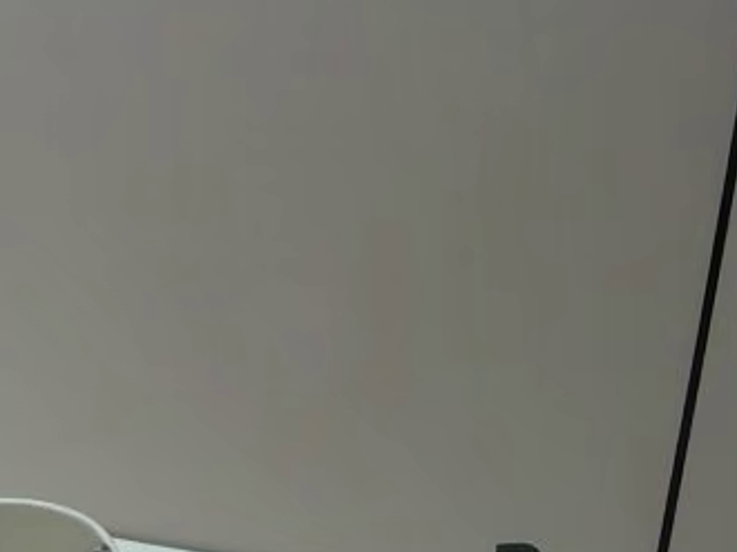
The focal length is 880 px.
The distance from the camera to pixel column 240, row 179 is 38.1 centimetres.
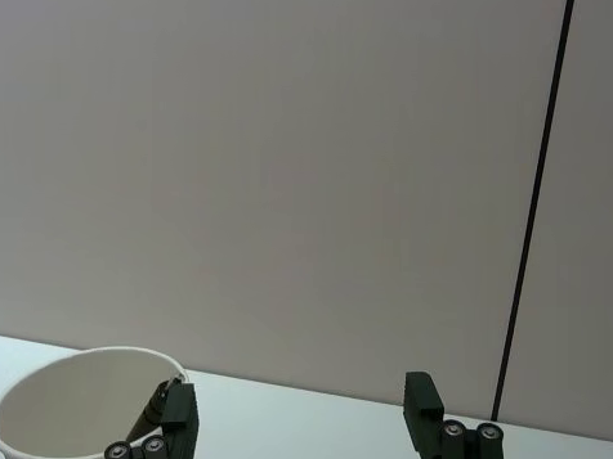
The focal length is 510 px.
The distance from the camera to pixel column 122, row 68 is 38.2 centimetres.
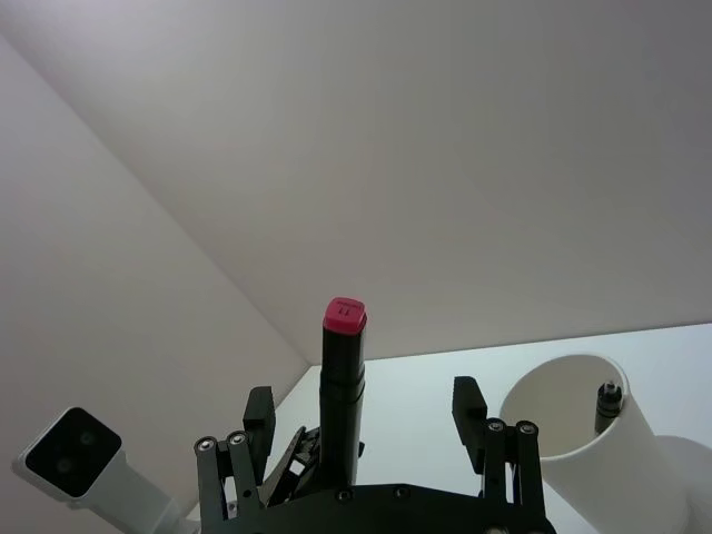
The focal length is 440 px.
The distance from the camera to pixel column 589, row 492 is 27.1 centimetres.
